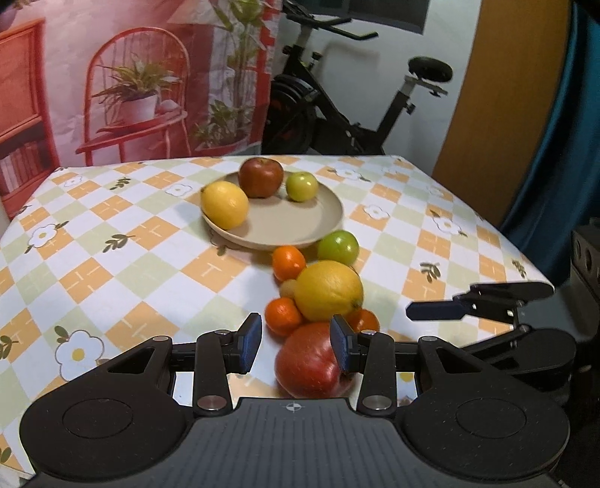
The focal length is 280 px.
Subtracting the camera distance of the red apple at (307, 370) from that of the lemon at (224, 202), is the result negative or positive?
positive

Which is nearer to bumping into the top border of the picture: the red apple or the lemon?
the lemon

